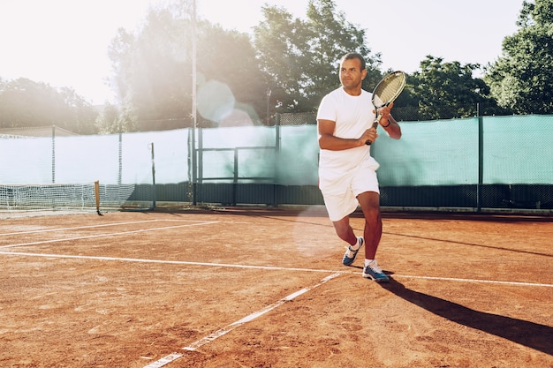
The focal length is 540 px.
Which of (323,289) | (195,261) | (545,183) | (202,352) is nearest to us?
(202,352)

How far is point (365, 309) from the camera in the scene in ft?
12.8

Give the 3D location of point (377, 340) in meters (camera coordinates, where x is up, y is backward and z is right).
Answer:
(-0.92, -3.18, 0.60)

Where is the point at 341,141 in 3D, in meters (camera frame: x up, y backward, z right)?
(0.39, -4.96, 0.60)

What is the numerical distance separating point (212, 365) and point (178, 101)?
38.4 metres

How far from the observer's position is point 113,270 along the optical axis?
5.67 m

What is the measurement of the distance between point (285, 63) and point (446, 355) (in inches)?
1711

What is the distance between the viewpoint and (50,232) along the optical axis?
9.66 meters

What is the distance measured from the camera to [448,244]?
7879 millimetres

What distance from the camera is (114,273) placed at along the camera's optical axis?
5520mm

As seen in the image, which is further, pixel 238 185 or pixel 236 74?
pixel 236 74

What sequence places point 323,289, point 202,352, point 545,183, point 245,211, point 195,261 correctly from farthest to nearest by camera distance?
1. point 245,211
2. point 545,183
3. point 195,261
4. point 323,289
5. point 202,352

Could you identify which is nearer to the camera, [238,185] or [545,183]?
[545,183]

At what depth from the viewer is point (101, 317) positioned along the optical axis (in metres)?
3.78

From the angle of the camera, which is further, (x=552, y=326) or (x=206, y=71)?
(x=206, y=71)

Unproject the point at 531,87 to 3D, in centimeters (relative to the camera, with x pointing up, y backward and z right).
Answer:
(537, -3003, 1421)

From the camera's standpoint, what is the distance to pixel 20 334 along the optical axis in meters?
3.39

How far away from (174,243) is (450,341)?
5.49 meters

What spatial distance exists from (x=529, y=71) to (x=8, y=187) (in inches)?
1064

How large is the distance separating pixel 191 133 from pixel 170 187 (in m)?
1.90

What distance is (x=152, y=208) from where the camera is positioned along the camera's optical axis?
53.5 feet

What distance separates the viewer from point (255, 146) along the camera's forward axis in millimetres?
16641

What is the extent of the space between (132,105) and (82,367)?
40140 millimetres
